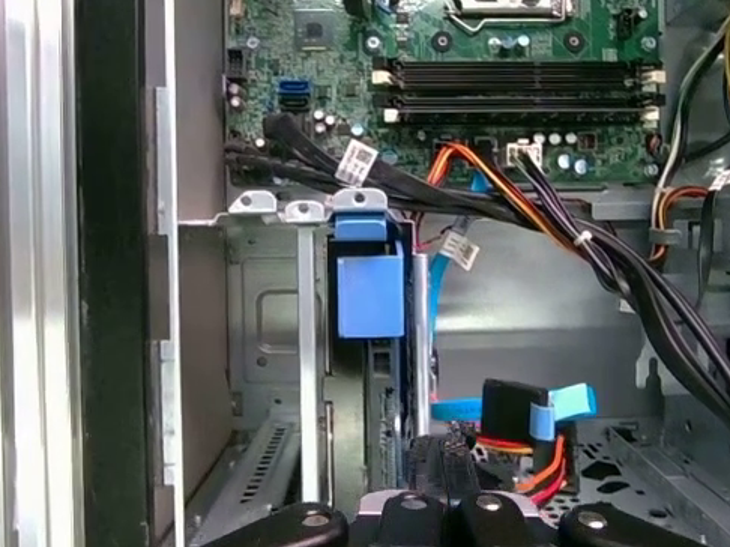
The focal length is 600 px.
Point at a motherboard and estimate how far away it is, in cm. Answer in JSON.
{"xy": [422, 5], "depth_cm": 33.4}
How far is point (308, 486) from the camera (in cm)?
19.5
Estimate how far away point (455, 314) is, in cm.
35.4
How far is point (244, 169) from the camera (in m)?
0.314
